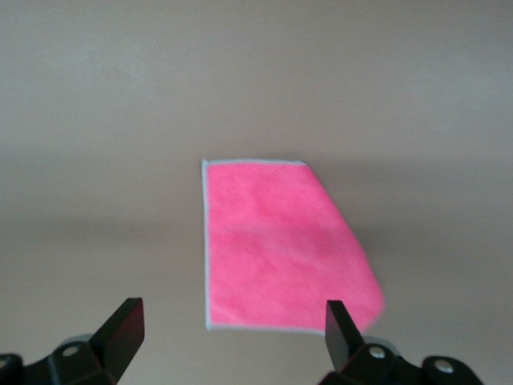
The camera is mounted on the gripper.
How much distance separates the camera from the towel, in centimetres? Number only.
39.2
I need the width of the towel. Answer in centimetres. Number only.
19.7
